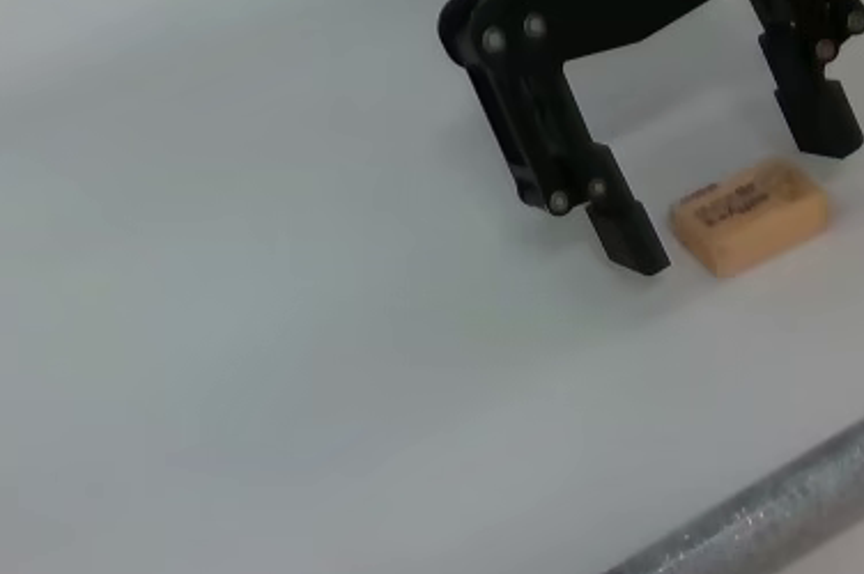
How long is the tan block at pixel 750,212 in actual size? Use centimeters. A rough figure will do. Answer in a sentence.
Measured end to end, the tan block at pixel 750,212 is approximately 3 cm.
check: width of the tan block at pixel 750,212 < 5 cm? Reply YES or NO.
YES
How far off is the tan block at pixel 750,212 from whoever took this picture? Use centimeters. A rough figure will do. Answer in a sentence.
The tan block at pixel 750,212 lies at roughly 34 cm from the camera.
